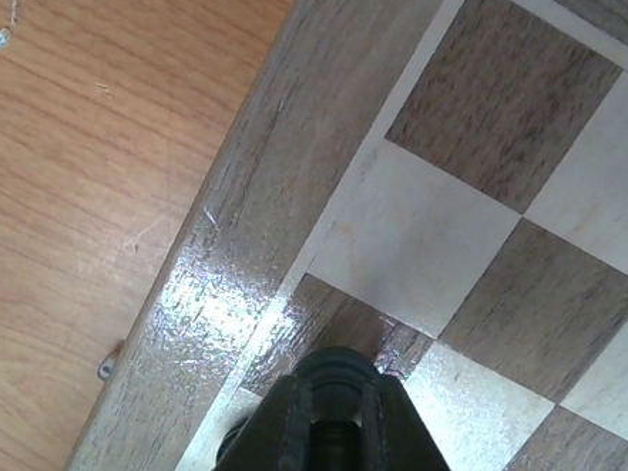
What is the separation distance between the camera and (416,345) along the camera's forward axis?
4.48 inches

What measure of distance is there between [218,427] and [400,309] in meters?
0.049

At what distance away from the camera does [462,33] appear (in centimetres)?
9.3

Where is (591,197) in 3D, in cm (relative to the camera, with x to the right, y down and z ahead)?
(5.1, -0.7, 10.0)

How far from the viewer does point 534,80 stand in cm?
9.4

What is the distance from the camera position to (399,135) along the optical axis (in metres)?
0.100

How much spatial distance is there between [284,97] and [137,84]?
0.145 feet

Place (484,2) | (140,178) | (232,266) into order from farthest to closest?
1. (140,178)
2. (232,266)
3. (484,2)

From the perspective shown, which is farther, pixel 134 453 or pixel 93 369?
pixel 93 369

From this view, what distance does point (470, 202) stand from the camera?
0.103 m

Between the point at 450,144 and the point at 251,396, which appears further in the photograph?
the point at 251,396

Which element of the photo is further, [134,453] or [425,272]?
[134,453]

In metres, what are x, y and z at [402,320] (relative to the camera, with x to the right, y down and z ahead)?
(0.018, 0.017, 0.112)

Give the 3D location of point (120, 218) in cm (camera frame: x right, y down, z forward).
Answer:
(-4.7, -0.4, 13.8)

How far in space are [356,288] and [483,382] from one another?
3.3 centimetres

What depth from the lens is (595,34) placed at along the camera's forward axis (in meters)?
0.091

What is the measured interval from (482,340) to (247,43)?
0.263 ft

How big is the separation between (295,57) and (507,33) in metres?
0.037

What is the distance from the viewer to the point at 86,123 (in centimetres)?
13.0

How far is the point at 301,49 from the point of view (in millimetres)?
97

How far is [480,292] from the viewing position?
0.109 metres

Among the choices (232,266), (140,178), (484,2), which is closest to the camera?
(484,2)

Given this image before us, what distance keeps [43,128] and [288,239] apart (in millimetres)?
68
